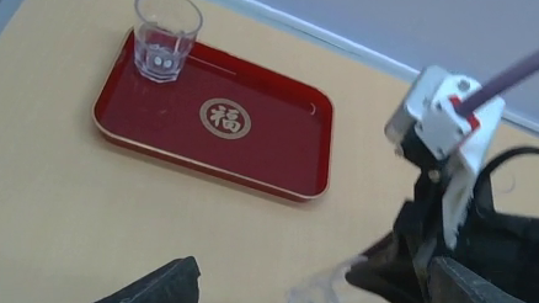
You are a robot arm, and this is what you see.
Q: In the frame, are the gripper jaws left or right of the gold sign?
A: right
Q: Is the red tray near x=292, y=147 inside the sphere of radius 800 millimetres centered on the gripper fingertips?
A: yep
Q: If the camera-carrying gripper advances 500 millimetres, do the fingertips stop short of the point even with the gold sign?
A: nope
